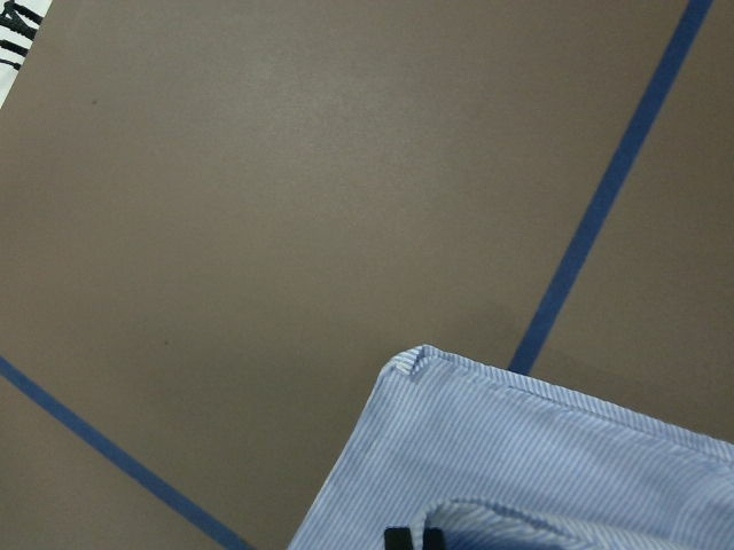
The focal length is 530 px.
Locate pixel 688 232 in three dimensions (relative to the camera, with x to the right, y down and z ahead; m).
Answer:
(0.148, -0.019, 0.244)

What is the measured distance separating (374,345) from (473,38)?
6.82 inches

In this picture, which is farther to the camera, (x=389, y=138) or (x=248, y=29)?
(x=248, y=29)

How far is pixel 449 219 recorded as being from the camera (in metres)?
0.273

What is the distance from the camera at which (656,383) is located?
0.787 feet

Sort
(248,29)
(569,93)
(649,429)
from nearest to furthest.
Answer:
1. (649,429)
2. (569,93)
3. (248,29)

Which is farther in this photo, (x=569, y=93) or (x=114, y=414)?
(x=114, y=414)

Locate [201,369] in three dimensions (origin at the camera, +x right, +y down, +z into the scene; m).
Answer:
(-0.096, 0.055, 0.304)

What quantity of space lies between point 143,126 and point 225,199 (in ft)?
0.273

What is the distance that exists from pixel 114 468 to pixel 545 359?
0.253 metres

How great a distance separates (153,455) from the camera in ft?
1.002

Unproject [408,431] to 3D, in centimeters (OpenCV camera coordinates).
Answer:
(2.0, 7.9, 26.4)

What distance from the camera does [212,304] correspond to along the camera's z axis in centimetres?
30.8

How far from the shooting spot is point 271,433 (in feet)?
0.941

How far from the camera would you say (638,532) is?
0.756 ft

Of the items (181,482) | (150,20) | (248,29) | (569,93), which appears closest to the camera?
(569,93)

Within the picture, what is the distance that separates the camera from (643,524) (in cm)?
23.1

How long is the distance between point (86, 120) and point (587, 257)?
1.069 ft

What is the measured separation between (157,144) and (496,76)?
209mm

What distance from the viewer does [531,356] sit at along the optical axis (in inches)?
10.01

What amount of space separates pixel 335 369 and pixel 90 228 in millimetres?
190

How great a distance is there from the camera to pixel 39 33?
0.381 meters

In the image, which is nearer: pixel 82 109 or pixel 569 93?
pixel 569 93
